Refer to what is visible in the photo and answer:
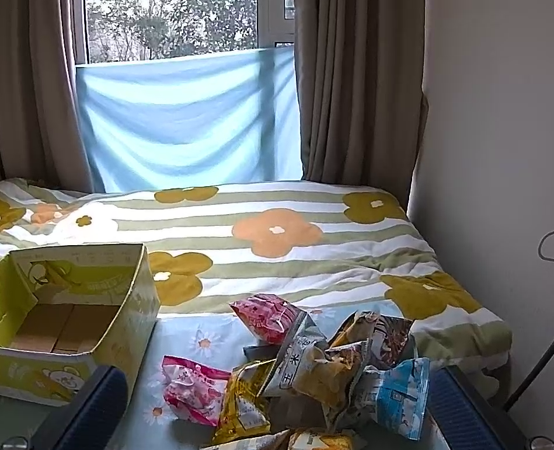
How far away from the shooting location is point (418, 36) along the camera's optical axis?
1.239 metres

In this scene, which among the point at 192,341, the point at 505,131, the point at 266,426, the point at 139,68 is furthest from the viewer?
the point at 139,68

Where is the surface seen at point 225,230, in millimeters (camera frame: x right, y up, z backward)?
(-170, -18, -1183)

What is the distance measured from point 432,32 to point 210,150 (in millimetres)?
1139

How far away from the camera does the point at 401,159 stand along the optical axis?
4.895ft

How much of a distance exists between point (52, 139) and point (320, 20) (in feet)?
4.328

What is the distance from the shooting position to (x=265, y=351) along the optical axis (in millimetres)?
506

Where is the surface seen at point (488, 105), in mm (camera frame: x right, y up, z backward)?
(629, 376, -899)

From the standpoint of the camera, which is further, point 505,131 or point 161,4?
point 161,4

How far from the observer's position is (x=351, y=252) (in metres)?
1.074

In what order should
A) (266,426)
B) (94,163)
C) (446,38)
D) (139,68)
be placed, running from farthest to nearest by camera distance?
(94,163), (139,68), (446,38), (266,426)

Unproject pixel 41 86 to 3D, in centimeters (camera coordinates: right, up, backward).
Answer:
(-106.9, 67.4, -130.4)

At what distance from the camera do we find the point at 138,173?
1.710 metres

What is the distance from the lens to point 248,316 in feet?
1.658

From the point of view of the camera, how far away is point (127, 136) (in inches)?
63.78

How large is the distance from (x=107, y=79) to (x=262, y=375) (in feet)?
5.240

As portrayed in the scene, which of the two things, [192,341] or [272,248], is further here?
[272,248]

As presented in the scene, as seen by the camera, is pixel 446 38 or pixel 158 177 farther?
pixel 158 177

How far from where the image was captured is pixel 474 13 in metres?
0.874

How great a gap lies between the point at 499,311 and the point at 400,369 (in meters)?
0.696

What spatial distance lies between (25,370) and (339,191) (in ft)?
4.198

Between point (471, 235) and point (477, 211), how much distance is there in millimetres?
84

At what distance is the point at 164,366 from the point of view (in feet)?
1.472
